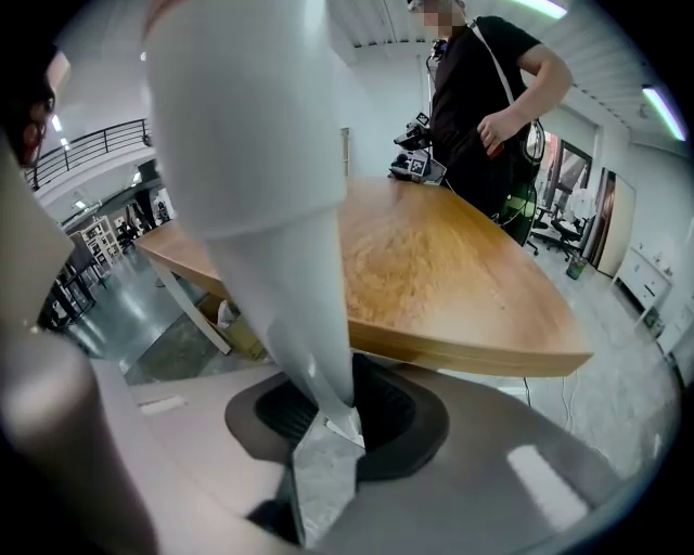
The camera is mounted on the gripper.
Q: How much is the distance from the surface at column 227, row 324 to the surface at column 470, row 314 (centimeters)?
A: 102.7 centimetres
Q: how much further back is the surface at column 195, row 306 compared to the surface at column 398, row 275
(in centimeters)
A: 62.7 centimetres
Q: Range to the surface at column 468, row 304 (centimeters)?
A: 8.2 centimetres
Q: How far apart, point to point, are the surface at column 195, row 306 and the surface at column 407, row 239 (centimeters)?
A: 109.9 centimetres
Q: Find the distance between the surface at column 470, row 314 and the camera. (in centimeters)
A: 7.6 centimetres
